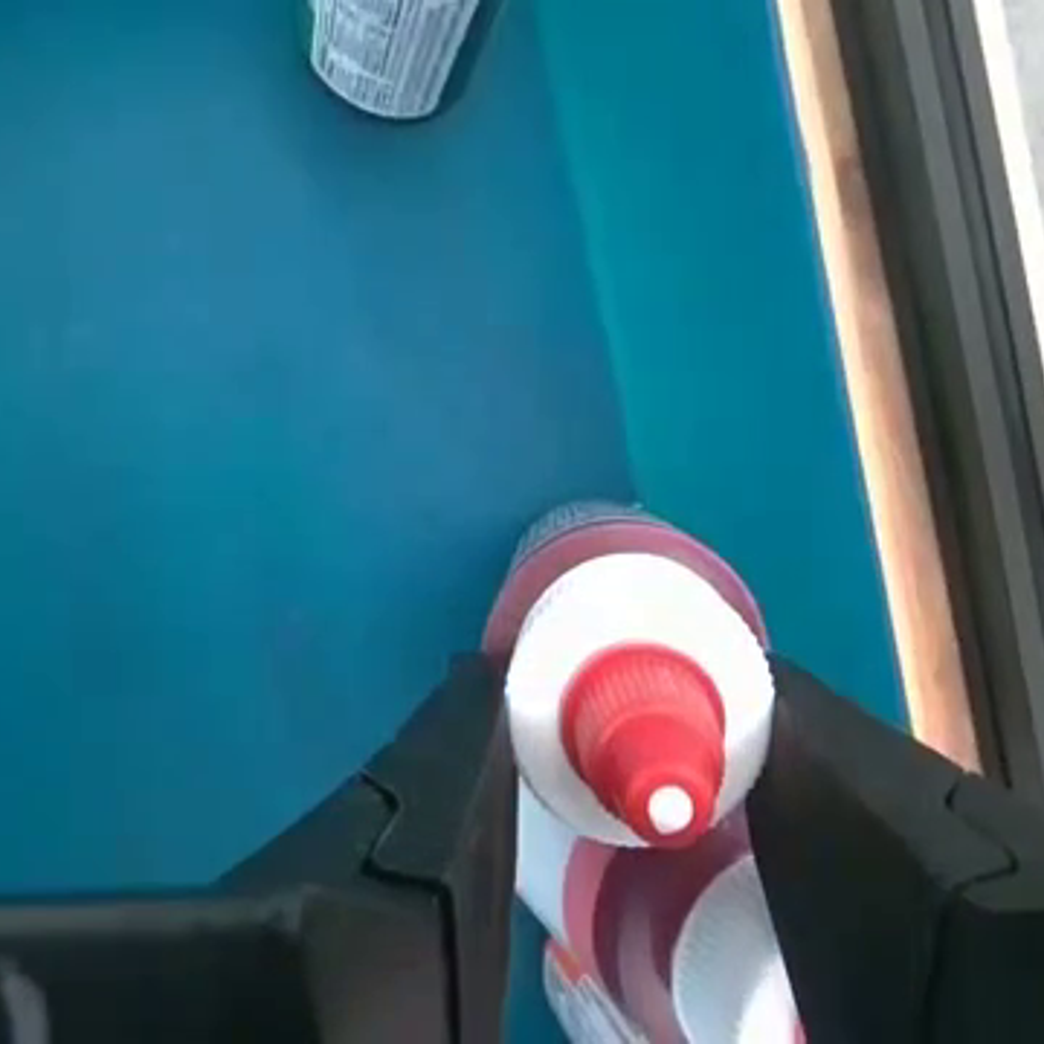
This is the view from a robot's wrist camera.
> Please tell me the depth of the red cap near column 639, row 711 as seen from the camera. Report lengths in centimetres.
8.3 centimetres.
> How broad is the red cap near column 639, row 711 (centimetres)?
1.4 centimetres.
